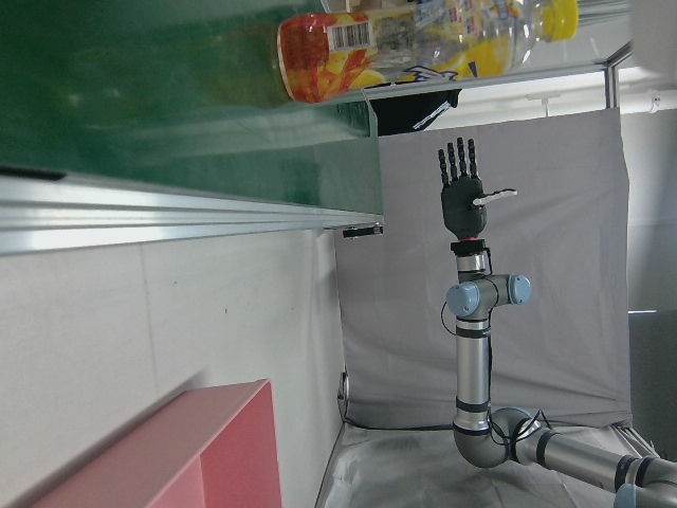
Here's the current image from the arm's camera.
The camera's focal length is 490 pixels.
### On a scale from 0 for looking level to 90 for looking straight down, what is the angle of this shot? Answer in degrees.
9 deg

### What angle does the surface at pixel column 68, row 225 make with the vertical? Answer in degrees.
90 deg

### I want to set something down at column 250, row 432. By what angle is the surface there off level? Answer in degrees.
90 deg

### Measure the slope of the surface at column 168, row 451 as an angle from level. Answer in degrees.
86 deg

